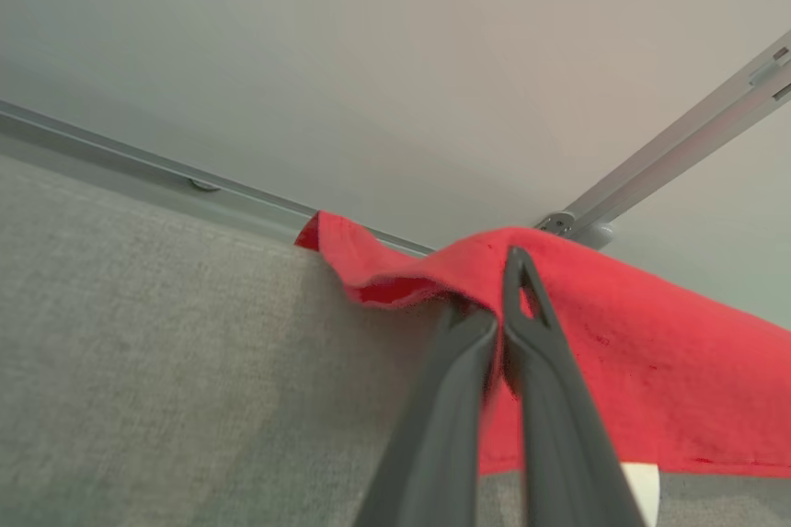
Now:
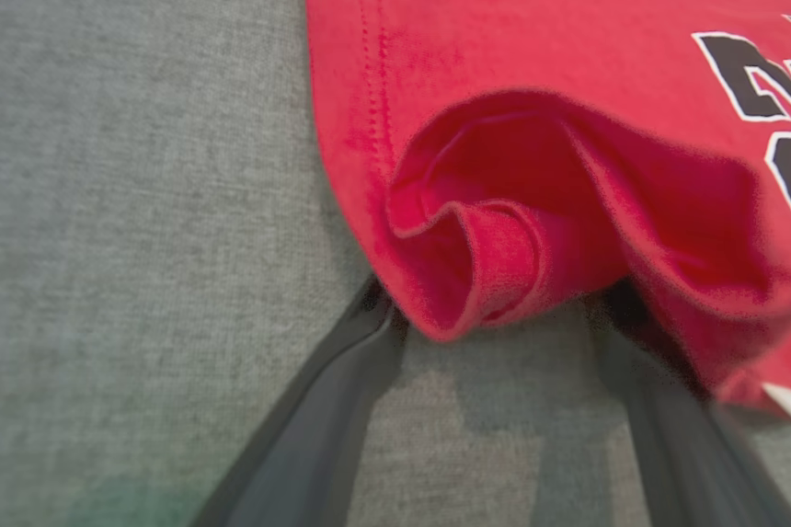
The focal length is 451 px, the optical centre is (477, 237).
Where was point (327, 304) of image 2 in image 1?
moved
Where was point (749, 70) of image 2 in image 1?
out of view
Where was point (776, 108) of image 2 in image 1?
out of view
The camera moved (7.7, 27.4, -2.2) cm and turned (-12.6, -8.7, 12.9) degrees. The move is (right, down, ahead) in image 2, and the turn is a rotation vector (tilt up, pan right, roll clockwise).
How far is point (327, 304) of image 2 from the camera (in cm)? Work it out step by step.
Same point in image 1: it moved, so can't triangulate
Depth ≈ 8.4 cm
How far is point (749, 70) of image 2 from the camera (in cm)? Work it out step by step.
Same point in image 1: out of view, so can't triangulate
Depth ≈ 17.5 cm
